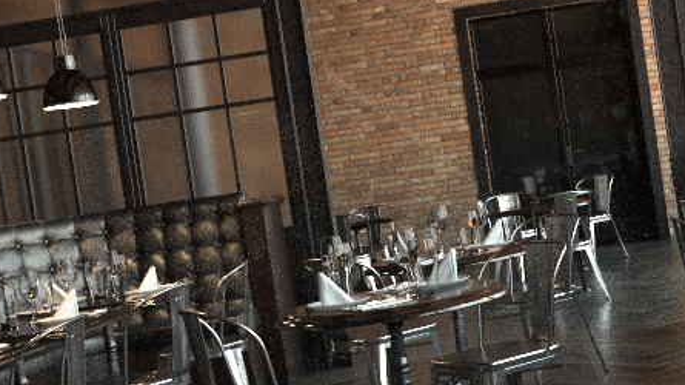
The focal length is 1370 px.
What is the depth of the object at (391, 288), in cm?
528.2
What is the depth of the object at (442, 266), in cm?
518.2
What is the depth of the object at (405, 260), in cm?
489.9
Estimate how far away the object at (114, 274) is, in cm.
723.9
